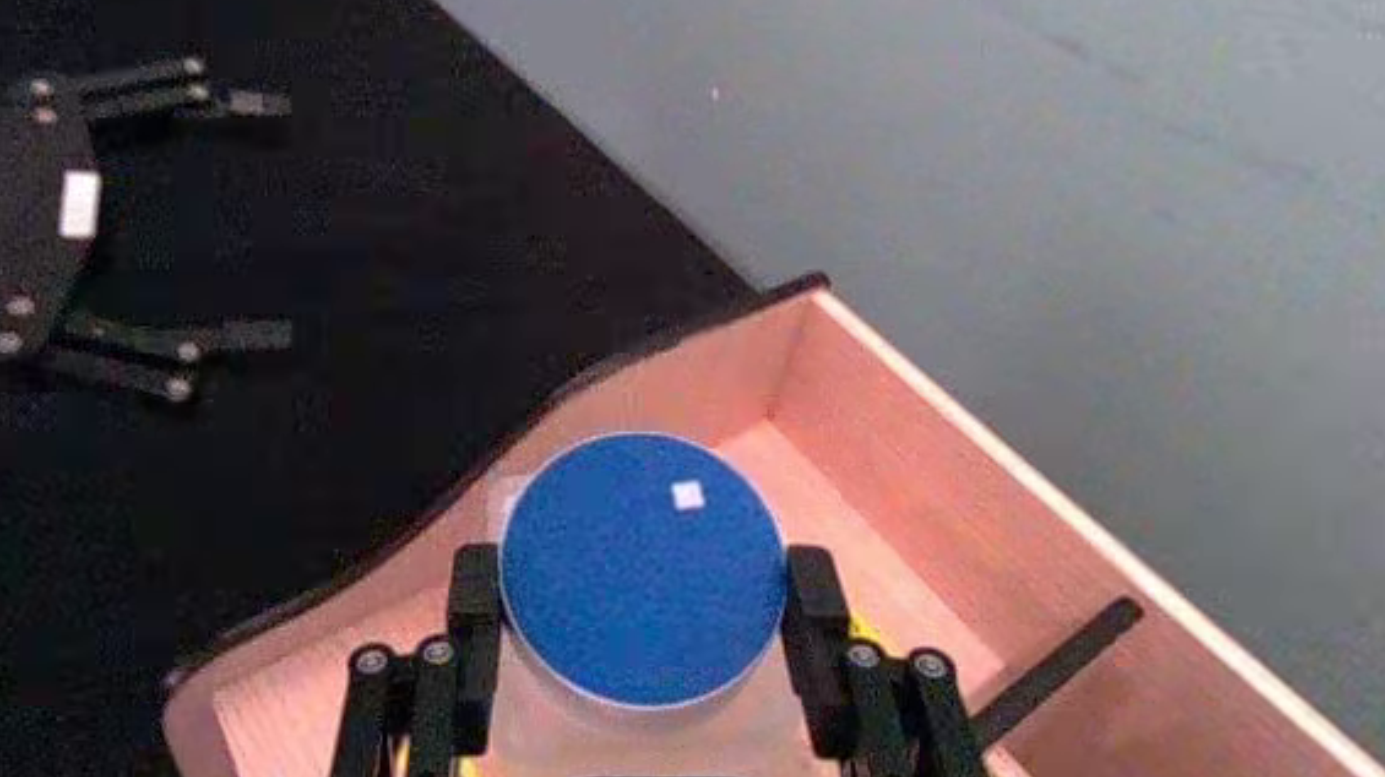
width across the blue-lidded jar at x=643, y=533 = 0.044 m.
the blue-lidded jar at x=643, y=533 z distance from camera = 0.156 m.
